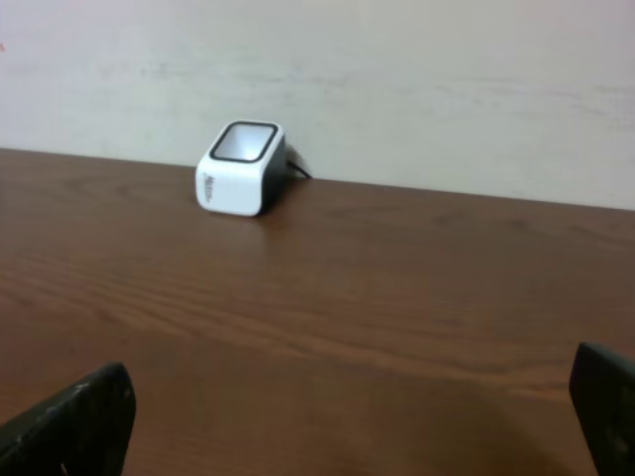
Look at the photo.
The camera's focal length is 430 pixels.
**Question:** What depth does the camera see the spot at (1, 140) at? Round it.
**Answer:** 77 cm or so.

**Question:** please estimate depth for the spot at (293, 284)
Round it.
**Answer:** It's roughly 42 cm from the lens.

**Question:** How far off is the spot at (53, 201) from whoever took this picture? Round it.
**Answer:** It's 58 cm away.

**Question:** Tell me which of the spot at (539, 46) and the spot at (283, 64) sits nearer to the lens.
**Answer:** The spot at (539, 46) is closer.

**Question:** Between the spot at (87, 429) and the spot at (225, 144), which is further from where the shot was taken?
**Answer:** The spot at (225, 144), I'd say.

